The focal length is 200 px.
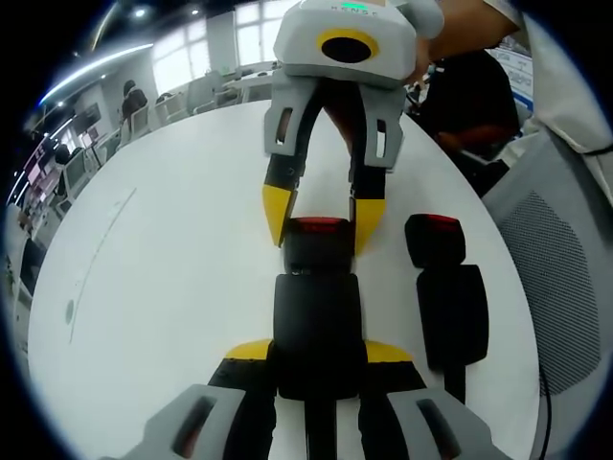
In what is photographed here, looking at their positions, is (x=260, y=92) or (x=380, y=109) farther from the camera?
(x=260, y=92)

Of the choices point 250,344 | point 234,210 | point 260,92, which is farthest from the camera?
point 260,92

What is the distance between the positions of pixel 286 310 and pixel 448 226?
14.1 centimetres

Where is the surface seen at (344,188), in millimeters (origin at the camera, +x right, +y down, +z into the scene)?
(32, -64, 221)

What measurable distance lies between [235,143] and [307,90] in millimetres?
247

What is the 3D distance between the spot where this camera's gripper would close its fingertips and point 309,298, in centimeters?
2.8

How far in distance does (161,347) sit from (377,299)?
0.596 feet

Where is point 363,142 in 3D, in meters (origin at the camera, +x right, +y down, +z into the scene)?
(0.033, -0.073, 0.127)

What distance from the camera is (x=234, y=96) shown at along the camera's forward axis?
1614mm

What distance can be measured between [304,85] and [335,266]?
133mm

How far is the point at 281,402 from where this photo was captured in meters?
0.102

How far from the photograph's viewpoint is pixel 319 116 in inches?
14.78

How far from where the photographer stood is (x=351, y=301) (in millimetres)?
115

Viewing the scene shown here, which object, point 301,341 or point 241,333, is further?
point 241,333

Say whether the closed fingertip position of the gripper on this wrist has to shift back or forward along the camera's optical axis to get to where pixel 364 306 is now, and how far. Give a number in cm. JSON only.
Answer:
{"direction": "forward", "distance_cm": 2.6}

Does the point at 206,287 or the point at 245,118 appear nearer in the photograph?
the point at 206,287

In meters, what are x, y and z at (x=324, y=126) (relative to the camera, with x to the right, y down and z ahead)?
(0.015, -0.222, 0.336)

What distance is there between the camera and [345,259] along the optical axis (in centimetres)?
14.0

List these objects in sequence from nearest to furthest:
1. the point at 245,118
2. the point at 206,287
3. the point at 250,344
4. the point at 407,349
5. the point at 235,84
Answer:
the point at 250,344, the point at 407,349, the point at 206,287, the point at 245,118, the point at 235,84

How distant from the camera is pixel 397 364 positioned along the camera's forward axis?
0.077 meters

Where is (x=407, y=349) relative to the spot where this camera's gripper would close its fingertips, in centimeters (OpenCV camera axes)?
(6.2, 1.5, 0.5)

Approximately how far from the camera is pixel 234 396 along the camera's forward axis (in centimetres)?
5.4

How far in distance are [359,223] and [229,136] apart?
1.103 ft

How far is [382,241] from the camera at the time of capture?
0.177 m

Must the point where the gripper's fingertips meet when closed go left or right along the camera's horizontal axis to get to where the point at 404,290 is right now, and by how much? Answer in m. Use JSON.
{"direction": "right", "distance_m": 0.067}

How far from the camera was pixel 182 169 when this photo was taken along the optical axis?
269 mm

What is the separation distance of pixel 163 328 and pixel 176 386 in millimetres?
52
